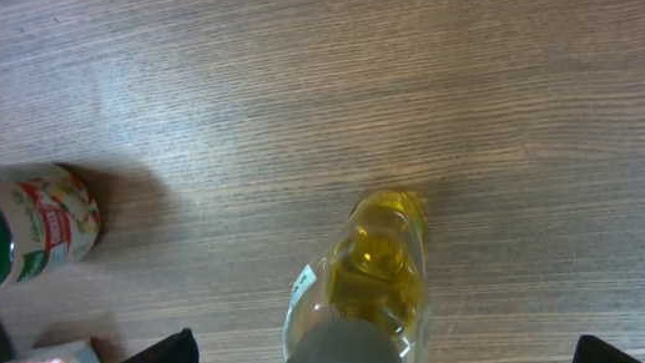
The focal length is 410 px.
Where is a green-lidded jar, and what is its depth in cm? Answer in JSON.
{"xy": [43, 205], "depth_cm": 21.6}
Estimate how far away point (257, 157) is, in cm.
24.3
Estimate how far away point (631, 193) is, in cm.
22.8
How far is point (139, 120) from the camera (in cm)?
24.4
